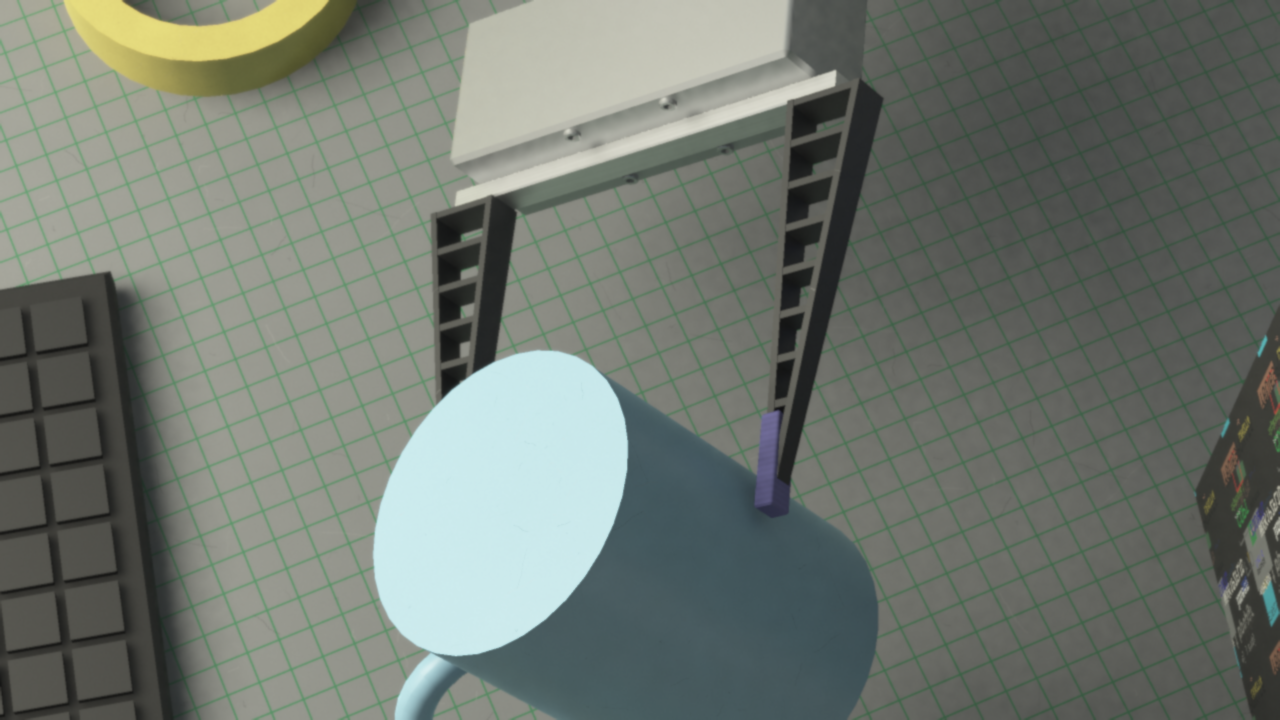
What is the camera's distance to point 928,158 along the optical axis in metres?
1.008

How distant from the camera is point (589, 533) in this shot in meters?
0.750

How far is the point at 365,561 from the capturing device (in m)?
0.953

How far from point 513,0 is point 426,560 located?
302 millimetres

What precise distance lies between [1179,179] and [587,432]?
0.313 m

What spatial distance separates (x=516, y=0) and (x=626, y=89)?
0.572 ft

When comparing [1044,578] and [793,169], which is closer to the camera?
[793,169]

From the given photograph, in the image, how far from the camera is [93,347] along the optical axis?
966 mm

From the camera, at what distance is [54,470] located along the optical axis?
0.949 m

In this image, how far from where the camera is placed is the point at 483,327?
88.7 cm

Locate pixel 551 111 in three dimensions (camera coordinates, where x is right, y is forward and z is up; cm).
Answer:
(-2.5, 88.3, 7.0)

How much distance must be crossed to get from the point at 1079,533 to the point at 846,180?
18.6 centimetres

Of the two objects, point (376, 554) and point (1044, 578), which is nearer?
point (376, 554)

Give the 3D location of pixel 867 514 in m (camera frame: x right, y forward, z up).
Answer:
(0.070, 0.959, -0.047)

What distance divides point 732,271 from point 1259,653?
0.676 ft

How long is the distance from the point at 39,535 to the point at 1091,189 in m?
0.349

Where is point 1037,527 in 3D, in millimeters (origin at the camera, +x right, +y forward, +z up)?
(122, 957, -51)

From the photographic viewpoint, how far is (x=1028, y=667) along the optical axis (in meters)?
0.939

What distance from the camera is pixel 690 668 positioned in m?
0.779

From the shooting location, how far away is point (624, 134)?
0.878 meters
